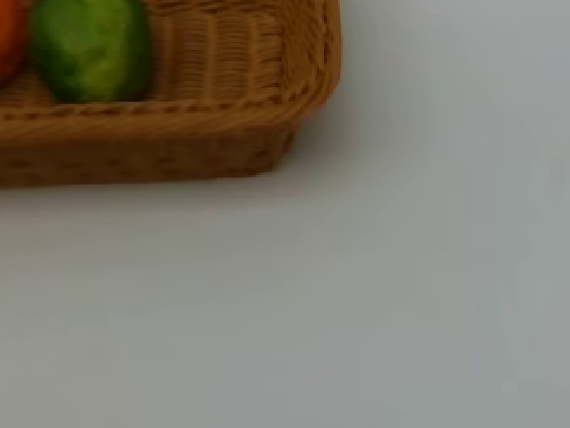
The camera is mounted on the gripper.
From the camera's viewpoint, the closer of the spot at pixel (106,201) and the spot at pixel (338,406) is the spot at pixel (338,406).
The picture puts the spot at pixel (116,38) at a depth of 533 millimetres.
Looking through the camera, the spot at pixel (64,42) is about 530 millimetres away.
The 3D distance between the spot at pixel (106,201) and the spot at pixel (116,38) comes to 82 millimetres.
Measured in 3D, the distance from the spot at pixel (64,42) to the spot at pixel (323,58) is 130 millimetres.
